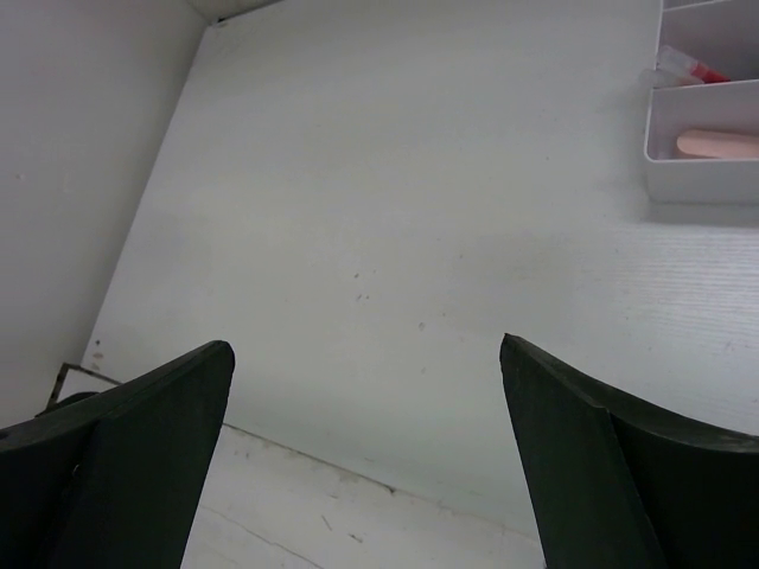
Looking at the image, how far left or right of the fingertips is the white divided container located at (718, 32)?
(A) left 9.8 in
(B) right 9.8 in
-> B
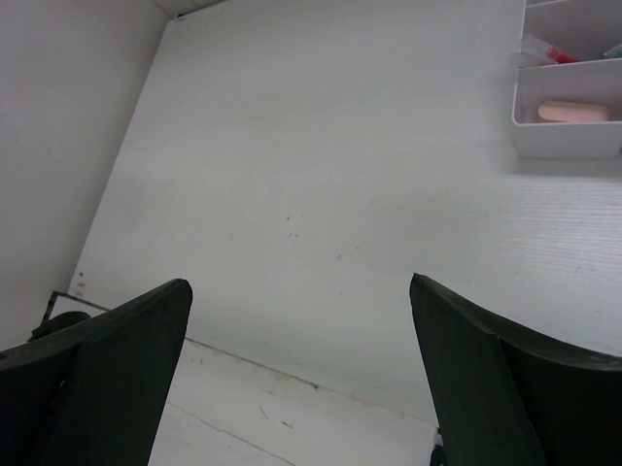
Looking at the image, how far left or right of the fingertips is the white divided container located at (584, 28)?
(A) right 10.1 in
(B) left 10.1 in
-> A
